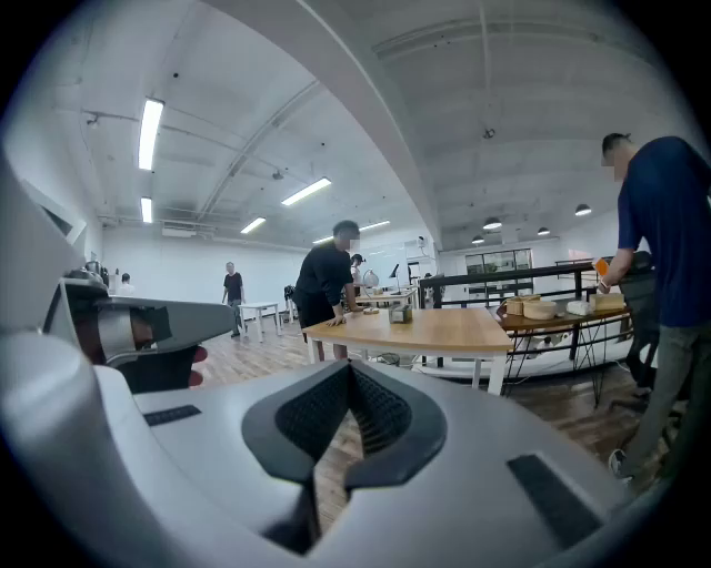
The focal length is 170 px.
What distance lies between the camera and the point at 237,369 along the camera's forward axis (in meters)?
1.878

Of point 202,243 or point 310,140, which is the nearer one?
point 310,140

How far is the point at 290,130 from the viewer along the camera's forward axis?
2152 mm

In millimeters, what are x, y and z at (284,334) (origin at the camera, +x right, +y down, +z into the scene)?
(-1603, 1269, 3625)

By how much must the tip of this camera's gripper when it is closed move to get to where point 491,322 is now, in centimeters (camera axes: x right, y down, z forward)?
(80.5, 19.4, 69.4)

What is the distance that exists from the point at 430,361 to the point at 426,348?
4.206 feet

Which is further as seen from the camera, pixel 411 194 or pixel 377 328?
pixel 411 194

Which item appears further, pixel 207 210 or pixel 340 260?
pixel 207 210

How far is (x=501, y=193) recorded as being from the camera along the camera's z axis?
3.746 m

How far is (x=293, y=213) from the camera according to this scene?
5243 mm

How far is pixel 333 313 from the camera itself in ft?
5.144

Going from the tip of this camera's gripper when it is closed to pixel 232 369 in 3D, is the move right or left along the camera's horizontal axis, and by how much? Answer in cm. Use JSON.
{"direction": "left", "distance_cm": 167.5}

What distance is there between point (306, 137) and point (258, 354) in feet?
12.678

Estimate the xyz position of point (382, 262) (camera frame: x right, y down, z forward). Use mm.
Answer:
(1055, -648, 6133)

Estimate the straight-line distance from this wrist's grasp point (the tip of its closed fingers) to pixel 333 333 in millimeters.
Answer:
961

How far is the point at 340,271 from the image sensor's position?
148.5 cm

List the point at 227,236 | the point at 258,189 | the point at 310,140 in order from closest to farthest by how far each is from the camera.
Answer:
1. the point at 310,140
2. the point at 258,189
3. the point at 227,236

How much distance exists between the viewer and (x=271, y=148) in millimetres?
2438

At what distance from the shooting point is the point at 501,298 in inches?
48.34

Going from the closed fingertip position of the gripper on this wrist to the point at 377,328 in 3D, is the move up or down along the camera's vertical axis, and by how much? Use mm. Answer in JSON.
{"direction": "down", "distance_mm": 260}

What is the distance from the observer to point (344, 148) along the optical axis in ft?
9.180

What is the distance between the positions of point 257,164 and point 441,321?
4.085 m

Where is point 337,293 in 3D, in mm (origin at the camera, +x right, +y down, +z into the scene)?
(-143, 115, 1398)

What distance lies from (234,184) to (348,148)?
2.746 m

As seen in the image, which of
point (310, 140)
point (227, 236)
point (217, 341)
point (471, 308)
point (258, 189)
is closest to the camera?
point (471, 308)

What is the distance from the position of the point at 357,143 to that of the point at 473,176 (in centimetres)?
316.3

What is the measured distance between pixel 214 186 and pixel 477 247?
27.794ft
